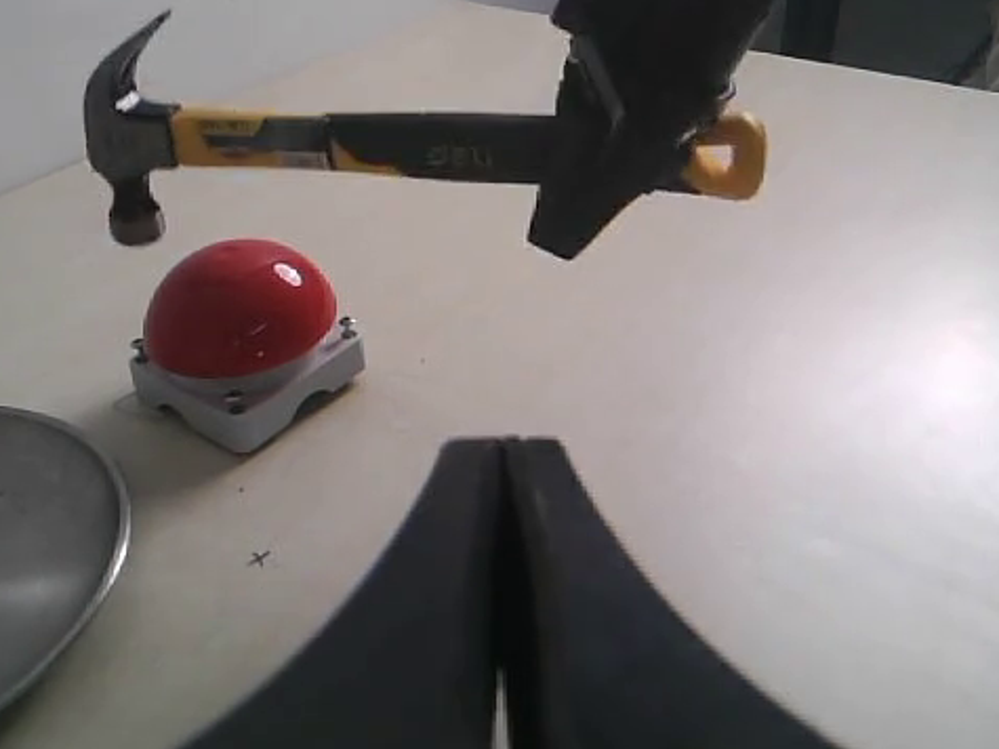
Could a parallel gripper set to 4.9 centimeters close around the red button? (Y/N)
N
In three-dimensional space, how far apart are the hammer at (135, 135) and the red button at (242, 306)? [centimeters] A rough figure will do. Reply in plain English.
12 centimeters or so.
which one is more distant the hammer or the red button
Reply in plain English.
The red button is more distant.
